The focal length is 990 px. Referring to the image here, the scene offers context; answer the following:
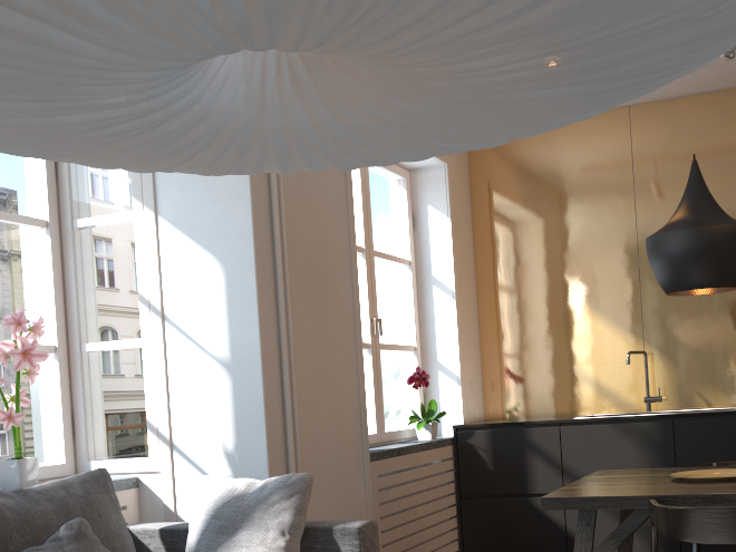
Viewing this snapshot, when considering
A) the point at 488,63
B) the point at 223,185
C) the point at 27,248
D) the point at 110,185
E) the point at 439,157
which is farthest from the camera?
the point at 110,185

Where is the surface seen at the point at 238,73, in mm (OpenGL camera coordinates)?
(-169, 263, -1345)

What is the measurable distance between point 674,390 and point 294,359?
9.53 ft

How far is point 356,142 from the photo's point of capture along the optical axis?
1.49 meters

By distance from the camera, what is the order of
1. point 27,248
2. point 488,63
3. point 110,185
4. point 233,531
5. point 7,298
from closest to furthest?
1. point 488,63
2. point 233,531
3. point 27,248
4. point 110,185
5. point 7,298

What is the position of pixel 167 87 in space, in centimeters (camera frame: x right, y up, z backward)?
(-25, 23, -127)

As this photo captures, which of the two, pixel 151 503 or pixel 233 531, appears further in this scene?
pixel 151 503

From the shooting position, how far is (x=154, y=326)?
4112 mm

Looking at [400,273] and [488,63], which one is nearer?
[488,63]

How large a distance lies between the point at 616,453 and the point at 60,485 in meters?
3.19

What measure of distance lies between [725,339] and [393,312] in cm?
1389

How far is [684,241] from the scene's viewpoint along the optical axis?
146 inches

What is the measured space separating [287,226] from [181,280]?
0.50 metres

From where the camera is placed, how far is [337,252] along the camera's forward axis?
4645mm

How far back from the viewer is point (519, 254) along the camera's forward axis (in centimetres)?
645

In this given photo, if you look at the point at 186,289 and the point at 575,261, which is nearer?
the point at 186,289

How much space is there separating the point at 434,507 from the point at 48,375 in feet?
88.3

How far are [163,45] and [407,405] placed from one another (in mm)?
23347

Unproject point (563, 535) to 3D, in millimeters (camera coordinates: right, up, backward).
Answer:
(1115, -1473, -5454)

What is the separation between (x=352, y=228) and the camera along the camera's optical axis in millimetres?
4806

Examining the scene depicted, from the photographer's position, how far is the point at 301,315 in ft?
13.9

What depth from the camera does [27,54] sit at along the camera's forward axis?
1061 mm

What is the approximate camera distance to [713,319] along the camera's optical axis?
19.4 feet
